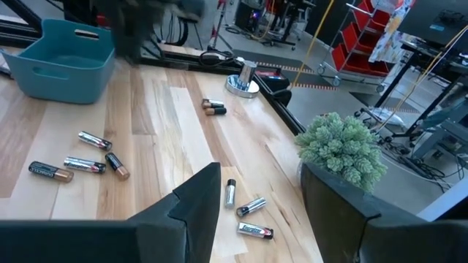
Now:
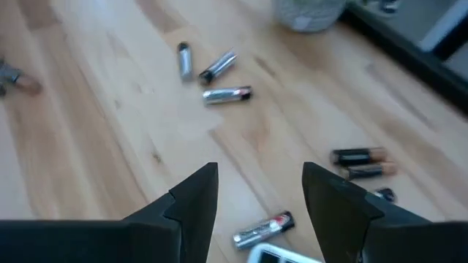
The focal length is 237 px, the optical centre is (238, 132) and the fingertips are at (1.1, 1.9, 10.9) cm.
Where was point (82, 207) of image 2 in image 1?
out of view
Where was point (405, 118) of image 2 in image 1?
out of view
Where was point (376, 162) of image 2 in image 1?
out of view
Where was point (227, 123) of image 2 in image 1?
[250, 253]
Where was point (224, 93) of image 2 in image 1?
[253, 229]
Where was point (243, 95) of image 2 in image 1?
[266, 235]
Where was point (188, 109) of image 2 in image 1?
[223, 232]
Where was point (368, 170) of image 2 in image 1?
out of view
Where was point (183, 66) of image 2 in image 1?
[228, 197]
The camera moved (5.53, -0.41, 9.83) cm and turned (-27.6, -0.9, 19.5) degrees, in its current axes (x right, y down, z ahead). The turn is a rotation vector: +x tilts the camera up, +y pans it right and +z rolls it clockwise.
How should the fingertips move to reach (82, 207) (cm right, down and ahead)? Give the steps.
Match in image 1: out of view, so can't triangulate
Depth ≈ 18.7 cm
Right of the camera = (x - centre x) * depth / focal length = (82 - 238) * 18.7 / 237 = -12.3 cm
Down from the camera = (y - centre y) * depth / focal length = (207 - 132) * 18.7 / 237 = 5.9 cm
From the fingertips = (right, down, depth) - fingertips = (-12.3, 5.9, 18.7) - (1.1, 1.9, 10.9) = (-13.4, 4.0, 7.8) cm
Between the fingers? no
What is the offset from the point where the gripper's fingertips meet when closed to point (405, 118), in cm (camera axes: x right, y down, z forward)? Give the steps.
Match in image 1: out of view, so can't triangulate
Depth ≈ 24.9 cm
Right of the camera ≈ 17.8 cm
Down from the camera ≈ -1.5 cm
From the fingertips = (right, down, depth) - fingertips = (17.8, -1.5, 24.9) - (1.1, 1.9, 10.9) = (16.7, -3.4, 14.0) cm
Between the fingers? no
